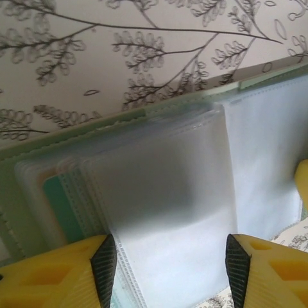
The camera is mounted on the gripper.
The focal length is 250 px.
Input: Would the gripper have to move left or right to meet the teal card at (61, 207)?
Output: Left
